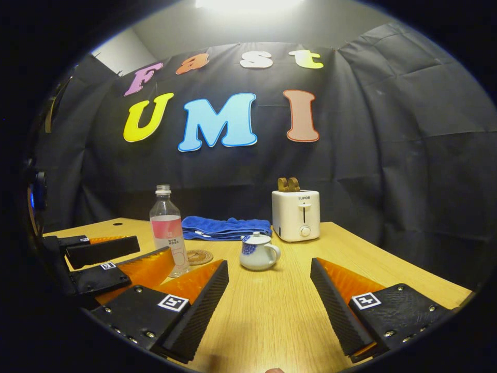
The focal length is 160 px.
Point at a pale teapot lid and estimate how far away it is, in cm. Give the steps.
Position in the image: (257, 239)
Edges: (241, 238), (270, 238)
Apparent size = 270 - 241 = 29 px
Real size: about 6.1 cm
Distance from the camera = focal length * real size / apparent size = 160 * 6.1 / 29 = 33.7 cm
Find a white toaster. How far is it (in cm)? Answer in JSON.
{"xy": [295, 205], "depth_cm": 45.2}
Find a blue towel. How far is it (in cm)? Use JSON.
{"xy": [201, 228], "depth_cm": 52.8}
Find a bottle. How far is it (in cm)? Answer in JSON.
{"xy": [164, 213], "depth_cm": 24.1}
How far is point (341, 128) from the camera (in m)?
0.688
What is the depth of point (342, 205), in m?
0.679
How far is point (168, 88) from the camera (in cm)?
61.9
